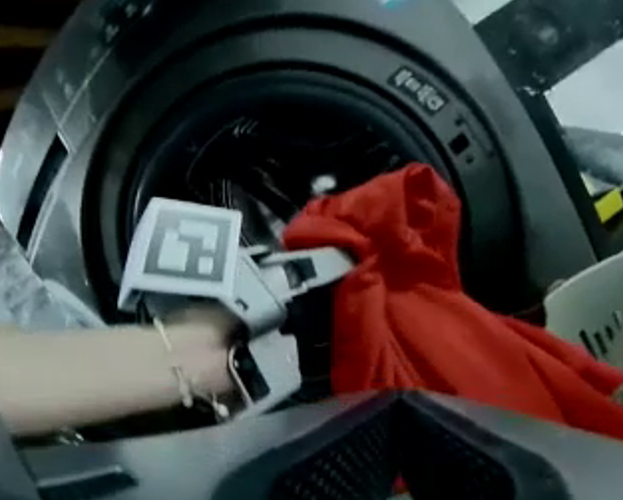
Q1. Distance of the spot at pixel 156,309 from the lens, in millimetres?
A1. 208

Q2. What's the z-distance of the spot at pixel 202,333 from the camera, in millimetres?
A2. 212

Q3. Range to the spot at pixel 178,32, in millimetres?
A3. 245

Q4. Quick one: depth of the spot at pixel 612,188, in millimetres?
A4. 429

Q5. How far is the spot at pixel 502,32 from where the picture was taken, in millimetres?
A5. 310

